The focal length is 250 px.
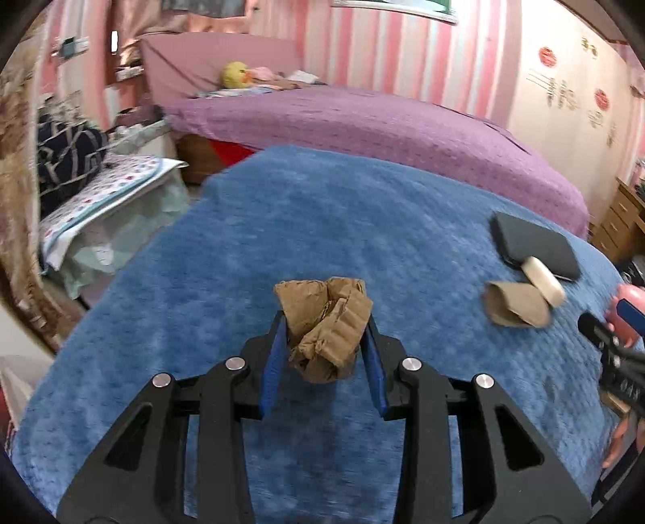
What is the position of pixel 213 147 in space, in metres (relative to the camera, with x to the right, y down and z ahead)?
(-0.517, -0.518, 1.026)

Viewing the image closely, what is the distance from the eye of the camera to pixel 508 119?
4.766 ft

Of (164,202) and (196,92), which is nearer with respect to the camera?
(164,202)

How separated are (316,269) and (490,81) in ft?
9.657

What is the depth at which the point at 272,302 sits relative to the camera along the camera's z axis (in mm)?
167

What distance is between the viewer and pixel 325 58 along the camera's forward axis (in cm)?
214.6

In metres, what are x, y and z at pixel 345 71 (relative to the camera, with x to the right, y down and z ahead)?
(0.259, -2.039, 2.194)

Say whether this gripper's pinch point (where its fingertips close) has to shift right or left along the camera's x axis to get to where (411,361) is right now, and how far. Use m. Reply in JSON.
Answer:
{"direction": "right", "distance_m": 0.030}

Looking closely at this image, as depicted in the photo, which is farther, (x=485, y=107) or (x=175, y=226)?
(x=485, y=107)

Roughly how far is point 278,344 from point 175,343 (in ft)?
0.305

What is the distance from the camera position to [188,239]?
207 mm

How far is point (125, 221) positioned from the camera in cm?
41.6

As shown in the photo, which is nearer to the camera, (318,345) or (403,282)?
(318,345)

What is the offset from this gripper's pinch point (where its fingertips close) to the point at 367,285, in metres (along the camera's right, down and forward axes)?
(0.034, -0.013, 0.055)

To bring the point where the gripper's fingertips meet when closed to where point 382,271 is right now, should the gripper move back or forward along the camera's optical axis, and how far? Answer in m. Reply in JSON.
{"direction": "forward", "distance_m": 0.066}

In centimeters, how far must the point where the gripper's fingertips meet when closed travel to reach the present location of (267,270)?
7.4

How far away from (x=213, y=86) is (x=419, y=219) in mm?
1755

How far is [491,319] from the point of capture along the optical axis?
165 mm

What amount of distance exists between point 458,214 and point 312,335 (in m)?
0.249

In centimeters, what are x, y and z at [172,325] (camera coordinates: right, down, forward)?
(-10.3, 4.7, 14.4)

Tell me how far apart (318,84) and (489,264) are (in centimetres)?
276.1

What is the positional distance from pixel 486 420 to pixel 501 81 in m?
2.971

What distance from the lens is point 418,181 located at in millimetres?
306

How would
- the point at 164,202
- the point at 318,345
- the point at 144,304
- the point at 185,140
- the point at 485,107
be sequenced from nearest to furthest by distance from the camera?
the point at 318,345 → the point at 144,304 → the point at 164,202 → the point at 185,140 → the point at 485,107

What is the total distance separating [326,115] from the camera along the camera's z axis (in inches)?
32.66

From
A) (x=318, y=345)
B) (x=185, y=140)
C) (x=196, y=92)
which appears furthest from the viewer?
(x=196, y=92)

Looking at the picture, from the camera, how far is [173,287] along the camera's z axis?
0.547ft
